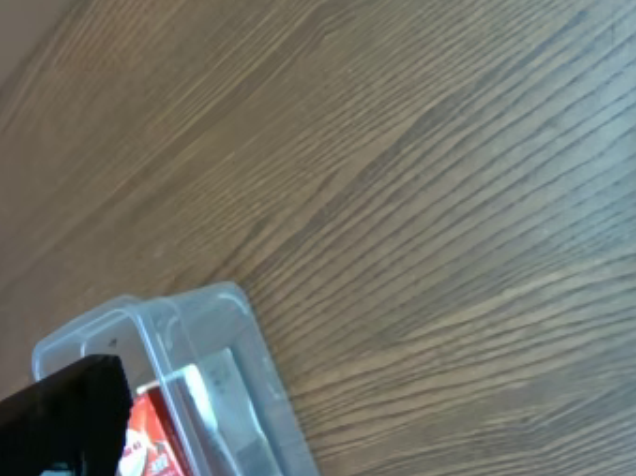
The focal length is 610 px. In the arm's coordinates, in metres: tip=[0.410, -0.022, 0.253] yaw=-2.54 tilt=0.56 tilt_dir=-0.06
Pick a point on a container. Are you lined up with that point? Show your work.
Container: at (186, 343)
Going straight down, the gripper lands at: (629, 191)
Offset right in the picture ~ -0.266 m
Offset up in the picture ~ -0.111 m
Picture right, in the arm's axes = (cos(yaw), sin(yaw)) = (cos(-2.54), sin(-2.54)) = (-0.824, -0.566)
Picture up, in the arm's axes = (-sin(yaw), cos(yaw)) = (0.566, -0.824)
Move = offset right * picture right + offset up * picture up = -0.266 * (-0.824, -0.566) + (-0.111) * (0.566, -0.824) = (0.156, 0.242) m
Target = tip + move = (0.410, -0.022) + (0.156, 0.242) = (0.566, 0.220) m
Distance to move = sqrt(0.156**2 + 0.242**2) = 0.288 m
Lined up (within 0.02 m)? 0.288 >= 0.02, so no
